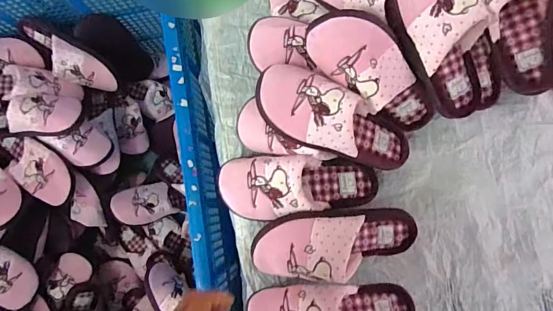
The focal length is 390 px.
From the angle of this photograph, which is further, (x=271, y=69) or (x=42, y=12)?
(x=42, y=12)

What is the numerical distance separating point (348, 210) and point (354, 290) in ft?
0.387

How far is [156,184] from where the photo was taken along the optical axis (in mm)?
1033

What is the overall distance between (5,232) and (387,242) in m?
0.806

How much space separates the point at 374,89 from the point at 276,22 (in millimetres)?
186

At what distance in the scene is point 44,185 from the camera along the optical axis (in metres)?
0.877

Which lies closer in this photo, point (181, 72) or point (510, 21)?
point (510, 21)

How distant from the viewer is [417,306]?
0.602 meters

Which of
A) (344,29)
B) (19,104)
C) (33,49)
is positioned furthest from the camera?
(33,49)

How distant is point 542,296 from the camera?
592mm

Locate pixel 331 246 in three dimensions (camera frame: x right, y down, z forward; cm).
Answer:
(7.6, 12.7, 54.6)

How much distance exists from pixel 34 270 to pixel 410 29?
962 mm

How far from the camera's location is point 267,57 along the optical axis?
580mm

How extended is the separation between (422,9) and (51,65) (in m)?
0.860

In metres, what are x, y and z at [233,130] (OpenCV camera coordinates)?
(-0.071, -0.042, 0.655)

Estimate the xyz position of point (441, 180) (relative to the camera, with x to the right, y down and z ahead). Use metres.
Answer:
(0.266, 0.041, 0.632)

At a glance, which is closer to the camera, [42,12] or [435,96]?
[435,96]

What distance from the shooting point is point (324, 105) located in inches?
20.88

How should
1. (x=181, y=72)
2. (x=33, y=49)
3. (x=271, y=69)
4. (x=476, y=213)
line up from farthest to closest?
1. (x=33, y=49)
2. (x=181, y=72)
3. (x=476, y=213)
4. (x=271, y=69)

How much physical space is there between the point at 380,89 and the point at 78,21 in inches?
29.06

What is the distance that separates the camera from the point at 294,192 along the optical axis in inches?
22.73

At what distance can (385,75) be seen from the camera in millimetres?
525

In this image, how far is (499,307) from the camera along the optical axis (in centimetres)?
59.4
